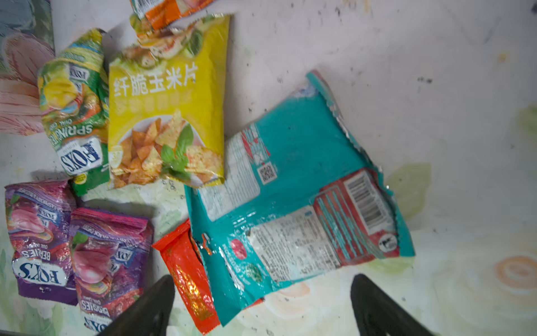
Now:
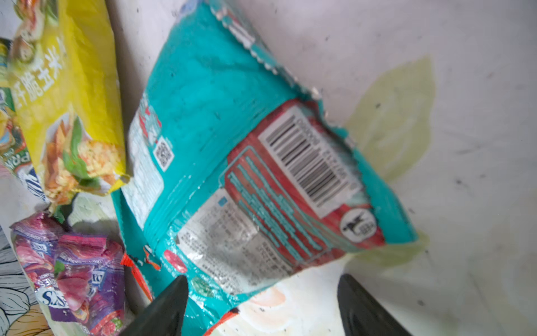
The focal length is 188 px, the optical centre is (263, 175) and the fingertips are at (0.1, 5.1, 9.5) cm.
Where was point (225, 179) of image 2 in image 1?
[315, 200]
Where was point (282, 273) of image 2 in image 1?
[331, 266]
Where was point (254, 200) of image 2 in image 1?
[330, 217]
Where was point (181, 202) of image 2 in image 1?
[271, 208]
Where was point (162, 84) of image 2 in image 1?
[277, 129]
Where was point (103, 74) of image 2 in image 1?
[219, 102]
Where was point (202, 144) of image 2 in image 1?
[304, 176]
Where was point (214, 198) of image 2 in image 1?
[302, 210]
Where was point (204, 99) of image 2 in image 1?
[312, 151]
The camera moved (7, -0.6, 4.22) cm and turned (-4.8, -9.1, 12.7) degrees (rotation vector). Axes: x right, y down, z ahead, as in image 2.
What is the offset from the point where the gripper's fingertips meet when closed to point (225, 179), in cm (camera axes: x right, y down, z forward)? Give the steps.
Match in image 1: (315, 200)
Lens distortion: small
Corrected for the turn = (315, 200) rotated by (4.8, 9.1, -12.7) degrees = (351, 169)
Parallax in x = 351 - 225 = 126 px
Pixels from centre = 351 - 263 = 88 px
Depth = (focal length · move right - pixels from centre · move ahead) / parallax = (188 · 7 - 88 · 4.22) / 126 = (1316 - 371.36) / 126 = 944.64 / 126 = 7.5 cm
Right of the camera = (x - centre x) · depth / focal length = (225 - 263) · 7.5 / 188 = -1.5 cm
Down from the camera = (y - centre y) · depth / focal length = (179 - 175) · 7.5 / 188 = 0.2 cm
From the fingertips = (right, down, depth) - fingertips = (-1.5, 0.2, 7.5) - (0.1, 5.1, 9.5) = (-1.6, -4.9, -2.0) cm
Would closing now pinch that exact spot? no
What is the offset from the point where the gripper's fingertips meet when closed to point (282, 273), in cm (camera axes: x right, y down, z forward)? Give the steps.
Match in image 1: (331, 266)
Lens distortion: small
Corrected for the turn = (331, 266) rotated by (4.8, 9.1, -12.7) degrees = (382, 233)
Parallax in x = 382 - 282 = 100 px
Pixels from centre = 382 - 263 = 119 px
Depth = (focal length · move right - pixels from centre · move ahead) / parallax = (188 · 7 - 119 · 4.22) / 100 = (1316 - 502.18) / 100 = 813.82 / 100 = 8.1 cm
Right of the camera ≈ 0.8 cm
Down from the camera ≈ 4.0 cm
From the fingertips = (right, down, depth) - fingertips = (0.8, 4.0, 8.1) - (0.1, 5.1, 9.5) = (0.7, -1.1, -1.4) cm
Would closing now pinch that exact spot? maybe
